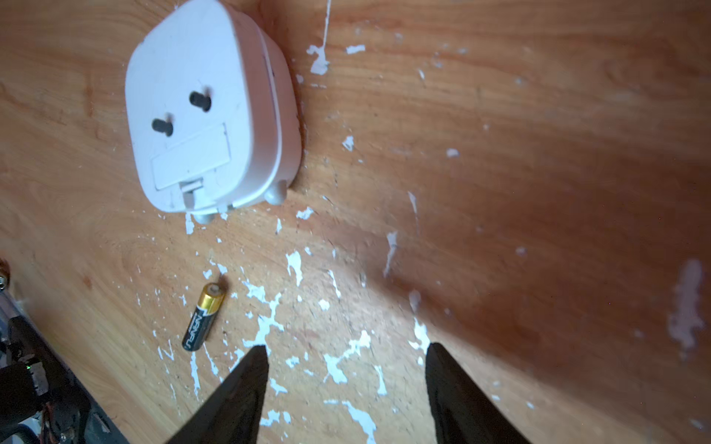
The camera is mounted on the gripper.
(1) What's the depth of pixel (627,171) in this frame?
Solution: Approximately 9.0 centimeters.
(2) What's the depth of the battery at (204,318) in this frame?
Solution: Approximately 17.1 centimeters.
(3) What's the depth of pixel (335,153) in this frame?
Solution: Approximately 13.5 centimeters.
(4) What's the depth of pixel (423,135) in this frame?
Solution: Approximately 11.7 centimeters.
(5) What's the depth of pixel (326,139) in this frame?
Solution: Approximately 13.7 centimeters.
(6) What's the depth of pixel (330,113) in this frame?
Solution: Approximately 13.5 centimeters.
